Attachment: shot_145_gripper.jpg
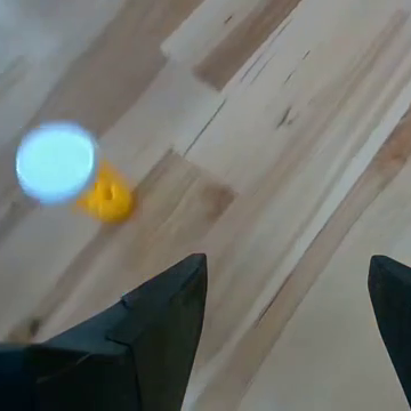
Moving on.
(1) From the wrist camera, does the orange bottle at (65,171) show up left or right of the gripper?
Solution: left
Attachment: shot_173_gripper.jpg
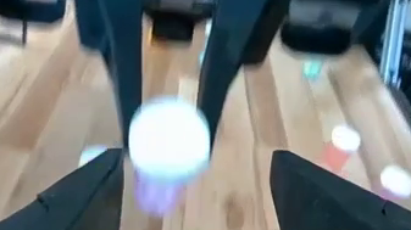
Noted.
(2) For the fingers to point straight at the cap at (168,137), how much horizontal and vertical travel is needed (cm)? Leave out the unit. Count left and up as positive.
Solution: 1.0, 0.4
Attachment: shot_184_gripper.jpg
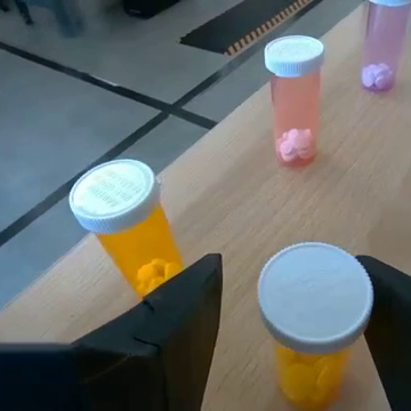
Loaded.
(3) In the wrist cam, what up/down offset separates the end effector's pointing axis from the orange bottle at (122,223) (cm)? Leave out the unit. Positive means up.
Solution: 1.4
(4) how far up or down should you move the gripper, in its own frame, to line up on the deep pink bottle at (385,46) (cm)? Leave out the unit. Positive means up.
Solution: 7.2
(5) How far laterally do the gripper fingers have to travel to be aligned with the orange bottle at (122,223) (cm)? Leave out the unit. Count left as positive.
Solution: 5.1
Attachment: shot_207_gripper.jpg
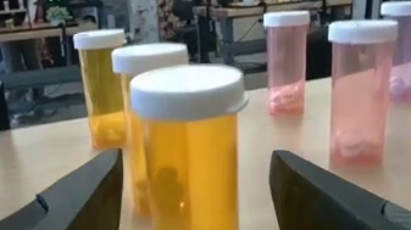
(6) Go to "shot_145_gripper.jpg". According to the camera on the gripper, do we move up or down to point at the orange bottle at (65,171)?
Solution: up
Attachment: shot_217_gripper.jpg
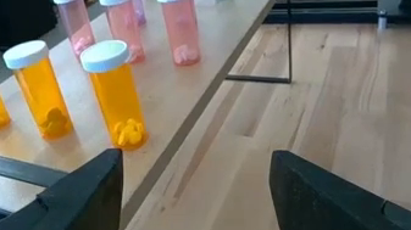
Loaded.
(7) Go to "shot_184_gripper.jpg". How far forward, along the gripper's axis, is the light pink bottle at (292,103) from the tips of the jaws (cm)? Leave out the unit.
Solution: 8.8
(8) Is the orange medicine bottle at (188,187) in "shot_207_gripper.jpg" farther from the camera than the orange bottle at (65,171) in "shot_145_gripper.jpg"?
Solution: No.
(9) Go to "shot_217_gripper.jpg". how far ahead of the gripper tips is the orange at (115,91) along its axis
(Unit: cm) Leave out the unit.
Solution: 11.0
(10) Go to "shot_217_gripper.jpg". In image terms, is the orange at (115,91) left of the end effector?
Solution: Yes.
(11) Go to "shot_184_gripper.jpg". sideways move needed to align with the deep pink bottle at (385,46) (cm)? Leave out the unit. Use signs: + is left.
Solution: -6.6
